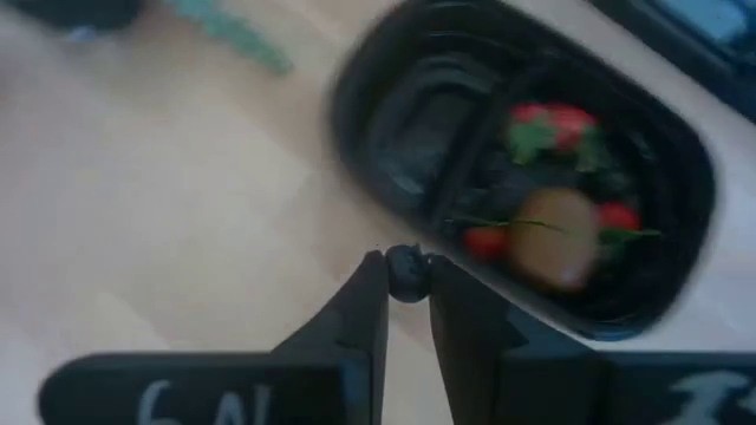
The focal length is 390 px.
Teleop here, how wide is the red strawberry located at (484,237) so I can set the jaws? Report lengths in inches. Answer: 1.0 in.
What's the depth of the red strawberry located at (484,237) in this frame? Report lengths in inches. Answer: 9.1 in.
